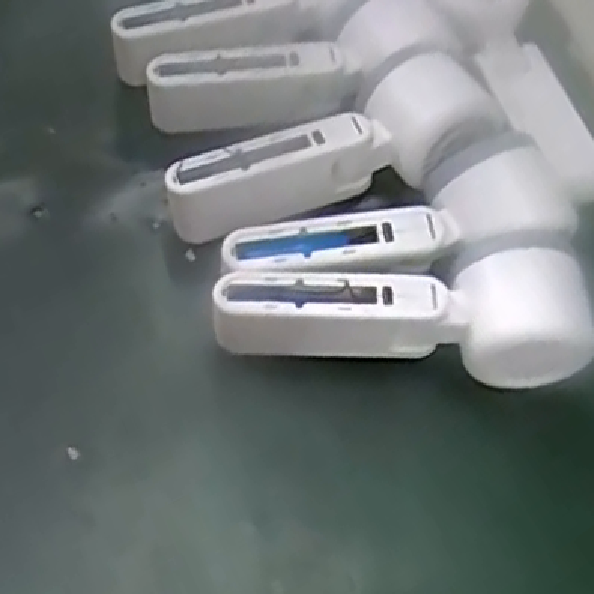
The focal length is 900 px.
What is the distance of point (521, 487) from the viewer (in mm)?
404

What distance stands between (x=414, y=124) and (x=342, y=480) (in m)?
0.175

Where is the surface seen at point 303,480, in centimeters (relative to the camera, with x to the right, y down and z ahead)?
(0.3, 8.0, 39.4)

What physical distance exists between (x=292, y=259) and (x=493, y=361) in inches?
3.90

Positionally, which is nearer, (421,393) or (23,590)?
(23,590)

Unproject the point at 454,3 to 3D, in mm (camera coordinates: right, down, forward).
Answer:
(83, -155, 484)

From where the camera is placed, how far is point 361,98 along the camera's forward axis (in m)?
0.449

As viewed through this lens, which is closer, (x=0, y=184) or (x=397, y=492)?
(x=397, y=492)

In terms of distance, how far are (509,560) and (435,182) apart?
173 mm

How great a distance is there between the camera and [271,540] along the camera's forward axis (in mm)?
376

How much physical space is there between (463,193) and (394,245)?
0.046 metres

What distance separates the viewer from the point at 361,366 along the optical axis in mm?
423

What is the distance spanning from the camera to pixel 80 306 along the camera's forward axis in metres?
0.410

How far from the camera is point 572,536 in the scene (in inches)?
15.52

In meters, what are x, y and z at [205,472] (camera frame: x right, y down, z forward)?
(-0.040, 0.077, 0.393)

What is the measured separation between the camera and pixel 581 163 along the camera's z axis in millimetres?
463

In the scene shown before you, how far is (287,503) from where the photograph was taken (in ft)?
1.271

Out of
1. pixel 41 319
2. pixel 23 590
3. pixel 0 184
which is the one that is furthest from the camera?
pixel 0 184

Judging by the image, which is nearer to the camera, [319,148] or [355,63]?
[319,148]

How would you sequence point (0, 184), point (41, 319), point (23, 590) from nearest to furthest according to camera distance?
point (23, 590) → point (41, 319) → point (0, 184)

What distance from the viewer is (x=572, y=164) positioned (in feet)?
1.508

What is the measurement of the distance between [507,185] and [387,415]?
0.394 ft

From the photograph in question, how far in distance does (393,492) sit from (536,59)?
0.249m
